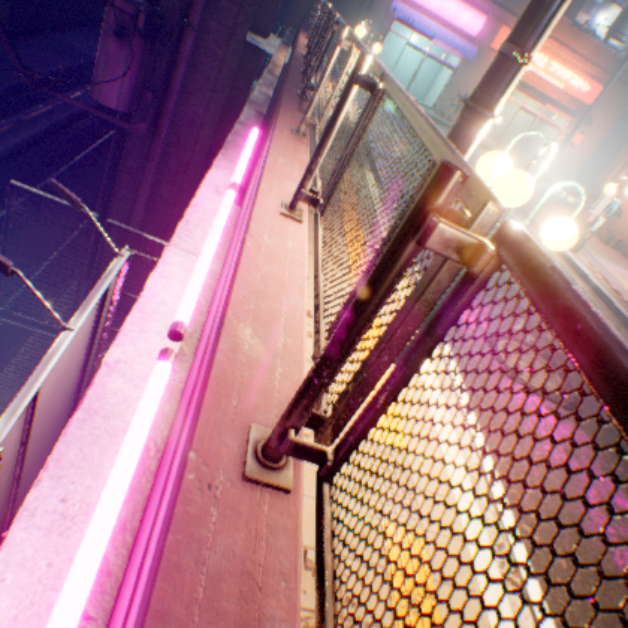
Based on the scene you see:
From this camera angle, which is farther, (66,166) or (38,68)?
(38,68)

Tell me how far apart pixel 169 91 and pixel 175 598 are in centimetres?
839

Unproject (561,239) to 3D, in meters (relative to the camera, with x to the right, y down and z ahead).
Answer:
(2.03, -0.61, 3.93)

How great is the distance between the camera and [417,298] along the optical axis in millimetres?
1582

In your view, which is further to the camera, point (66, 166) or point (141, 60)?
point (66, 166)

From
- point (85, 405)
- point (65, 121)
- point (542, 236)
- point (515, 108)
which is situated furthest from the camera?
point (515, 108)

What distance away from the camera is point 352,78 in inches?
133

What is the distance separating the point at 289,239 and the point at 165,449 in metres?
1.70

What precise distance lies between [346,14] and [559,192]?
14945 mm

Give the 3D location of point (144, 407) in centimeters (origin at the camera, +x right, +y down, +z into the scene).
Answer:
(-75, 41, 213)

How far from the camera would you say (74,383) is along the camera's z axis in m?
4.94

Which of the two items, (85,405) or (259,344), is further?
(85,405)

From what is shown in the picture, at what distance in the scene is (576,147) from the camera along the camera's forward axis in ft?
91.9

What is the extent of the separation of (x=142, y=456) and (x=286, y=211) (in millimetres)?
2141

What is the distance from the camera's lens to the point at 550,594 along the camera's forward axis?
372 centimetres

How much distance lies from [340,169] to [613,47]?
30213 mm

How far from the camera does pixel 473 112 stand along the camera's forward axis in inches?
120

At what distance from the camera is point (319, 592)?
148 centimetres

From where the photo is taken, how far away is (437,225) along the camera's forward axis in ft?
4.12

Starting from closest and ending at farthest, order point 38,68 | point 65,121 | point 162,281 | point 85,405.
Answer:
point 85,405
point 162,281
point 65,121
point 38,68

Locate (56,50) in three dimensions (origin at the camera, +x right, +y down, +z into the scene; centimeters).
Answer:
(-1393, -1427, 2564)

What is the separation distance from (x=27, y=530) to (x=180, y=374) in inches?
57.2

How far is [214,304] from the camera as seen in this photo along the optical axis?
3542 millimetres
